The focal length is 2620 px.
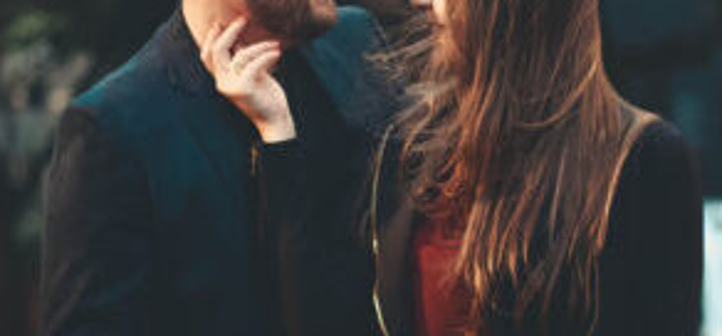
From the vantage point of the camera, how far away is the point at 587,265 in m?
3.39

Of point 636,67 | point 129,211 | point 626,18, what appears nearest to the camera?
point 129,211

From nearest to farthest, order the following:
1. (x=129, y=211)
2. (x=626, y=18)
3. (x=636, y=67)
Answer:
(x=129, y=211) → (x=636, y=67) → (x=626, y=18)

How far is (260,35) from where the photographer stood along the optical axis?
3510mm

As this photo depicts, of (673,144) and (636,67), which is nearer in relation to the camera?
(673,144)

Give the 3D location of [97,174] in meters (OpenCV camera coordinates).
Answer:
(-0.34, 0.01, 3.37)

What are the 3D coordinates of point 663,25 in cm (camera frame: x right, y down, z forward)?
(327, -154, 2827)

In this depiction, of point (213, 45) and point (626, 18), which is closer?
point (213, 45)

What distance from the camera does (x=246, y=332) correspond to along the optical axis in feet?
11.1

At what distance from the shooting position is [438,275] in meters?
3.43

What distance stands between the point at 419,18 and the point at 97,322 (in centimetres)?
62

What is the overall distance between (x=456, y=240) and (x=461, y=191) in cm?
7

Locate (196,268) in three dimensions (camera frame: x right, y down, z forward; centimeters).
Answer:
(-21, 13, 338)

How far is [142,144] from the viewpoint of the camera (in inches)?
133

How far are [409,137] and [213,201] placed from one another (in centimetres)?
27

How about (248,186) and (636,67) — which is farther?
(636,67)

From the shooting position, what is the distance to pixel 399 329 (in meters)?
3.40

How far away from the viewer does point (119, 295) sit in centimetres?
334

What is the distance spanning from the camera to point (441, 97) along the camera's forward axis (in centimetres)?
346

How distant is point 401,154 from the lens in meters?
3.45

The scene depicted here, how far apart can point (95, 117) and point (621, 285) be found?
0.72m

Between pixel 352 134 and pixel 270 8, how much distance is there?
0.71 feet

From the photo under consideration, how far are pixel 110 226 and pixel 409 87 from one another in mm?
465
